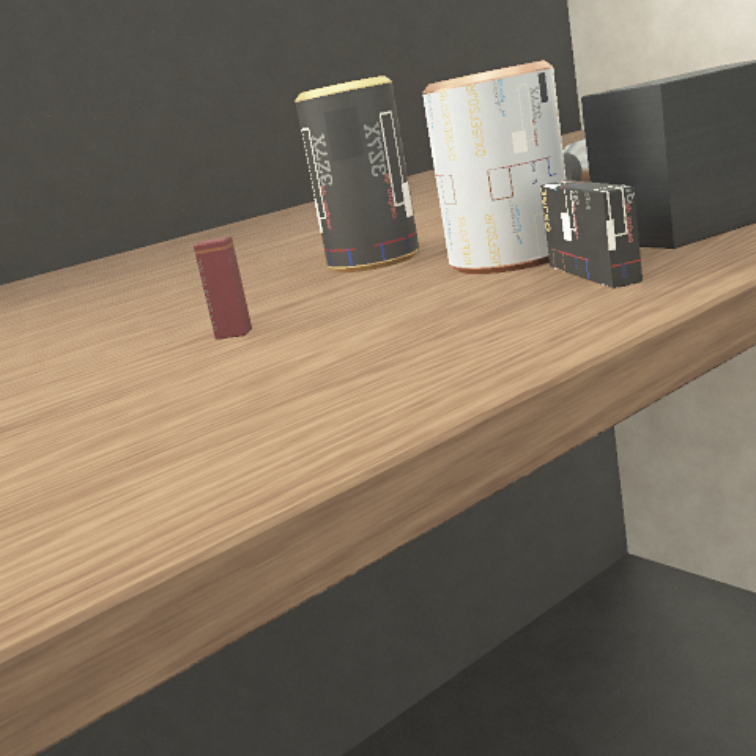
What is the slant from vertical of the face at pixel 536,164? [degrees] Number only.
0
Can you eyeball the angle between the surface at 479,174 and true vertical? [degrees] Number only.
0
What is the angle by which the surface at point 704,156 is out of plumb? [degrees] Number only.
0
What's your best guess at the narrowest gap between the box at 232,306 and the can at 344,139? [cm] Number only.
13
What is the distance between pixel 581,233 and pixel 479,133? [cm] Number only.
9
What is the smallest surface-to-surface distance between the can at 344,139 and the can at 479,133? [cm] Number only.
5
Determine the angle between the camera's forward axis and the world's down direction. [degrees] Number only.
73
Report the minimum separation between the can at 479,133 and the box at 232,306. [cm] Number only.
13
